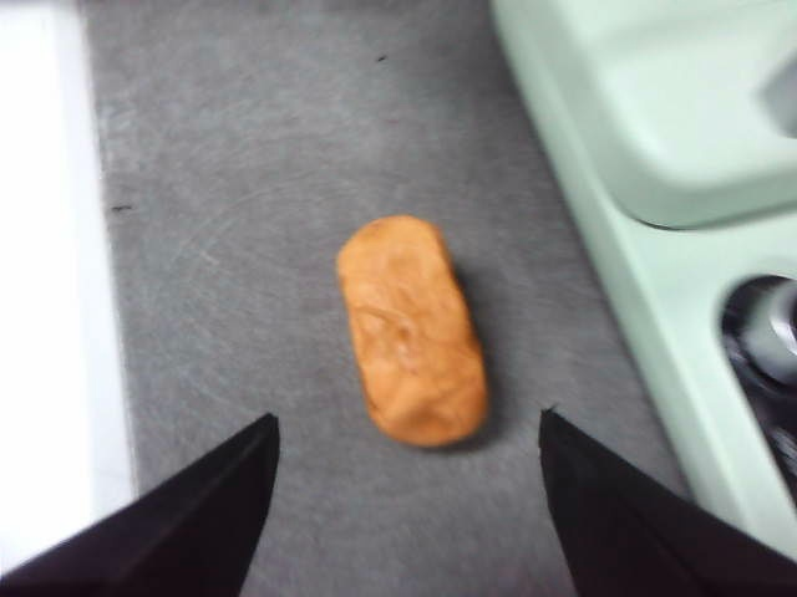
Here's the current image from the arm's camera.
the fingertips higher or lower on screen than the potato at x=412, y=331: lower
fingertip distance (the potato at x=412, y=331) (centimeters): 8.6
